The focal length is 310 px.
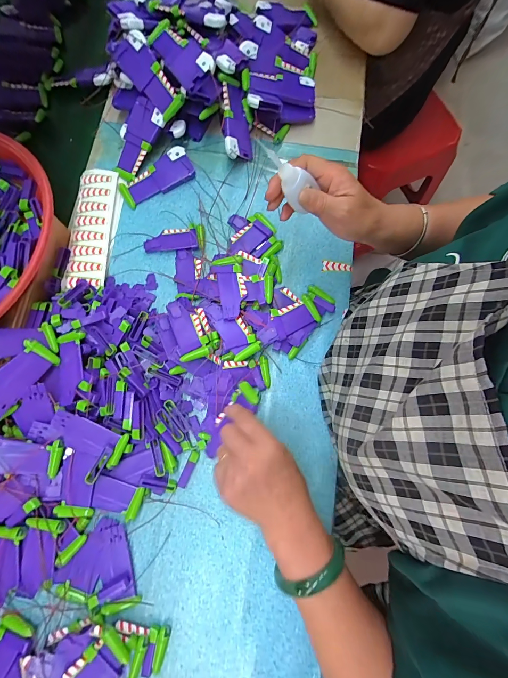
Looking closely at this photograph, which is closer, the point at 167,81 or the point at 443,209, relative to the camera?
the point at 443,209

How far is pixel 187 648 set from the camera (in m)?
0.35

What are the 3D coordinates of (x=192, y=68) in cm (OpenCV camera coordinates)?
(-8.6, -37.8, 42.9)

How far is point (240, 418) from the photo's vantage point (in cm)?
32.1

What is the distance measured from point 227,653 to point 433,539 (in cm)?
29.6

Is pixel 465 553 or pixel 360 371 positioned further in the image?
pixel 360 371

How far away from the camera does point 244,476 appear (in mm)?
281

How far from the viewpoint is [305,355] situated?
43.5 cm

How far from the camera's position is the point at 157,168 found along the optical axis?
0.48m

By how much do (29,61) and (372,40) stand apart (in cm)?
58.4

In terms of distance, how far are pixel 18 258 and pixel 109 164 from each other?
9.19 inches

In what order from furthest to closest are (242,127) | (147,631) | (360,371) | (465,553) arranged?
(242,127), (147,631), (360,371), (465,553)

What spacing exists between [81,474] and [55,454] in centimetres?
3.8

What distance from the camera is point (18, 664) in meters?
0.33

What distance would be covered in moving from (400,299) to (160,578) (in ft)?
1.37

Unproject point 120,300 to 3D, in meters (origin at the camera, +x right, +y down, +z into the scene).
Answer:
(-0.187, -0.054, 0.430)

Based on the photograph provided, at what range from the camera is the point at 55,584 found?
1.179 ft

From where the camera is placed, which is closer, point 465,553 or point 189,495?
point 465,553

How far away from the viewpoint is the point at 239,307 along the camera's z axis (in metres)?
0.42

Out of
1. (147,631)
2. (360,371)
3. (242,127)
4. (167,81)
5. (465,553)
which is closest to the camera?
(465,553)

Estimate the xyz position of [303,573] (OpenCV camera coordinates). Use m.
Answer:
(0.045, 0.213, 0.279)

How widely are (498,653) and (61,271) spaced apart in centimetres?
57.5

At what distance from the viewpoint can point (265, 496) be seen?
0.28m
